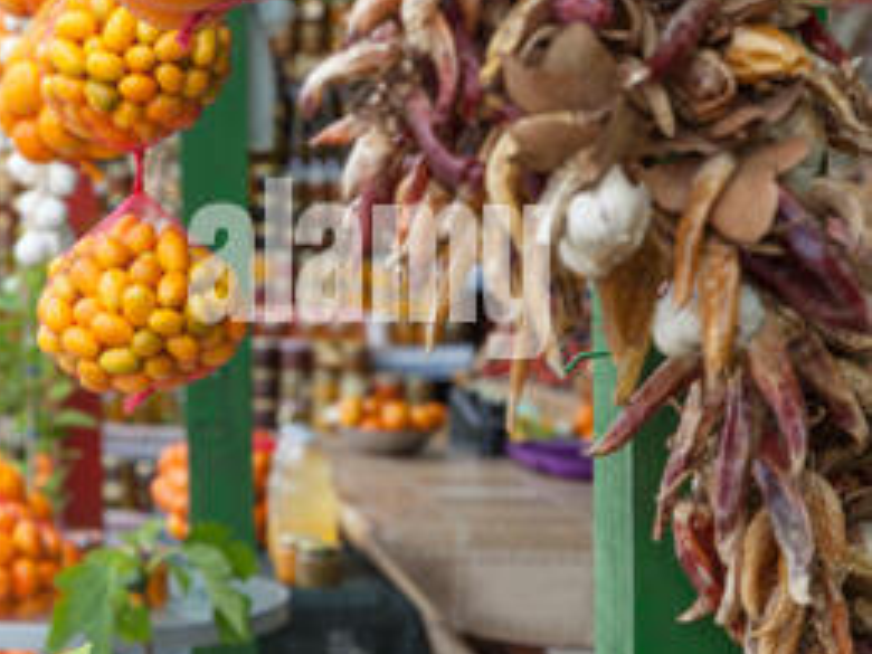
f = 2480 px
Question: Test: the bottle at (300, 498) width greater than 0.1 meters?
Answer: nope

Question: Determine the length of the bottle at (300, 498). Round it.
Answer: 0.2 meters

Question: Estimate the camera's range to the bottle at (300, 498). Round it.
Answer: 2.9 meters

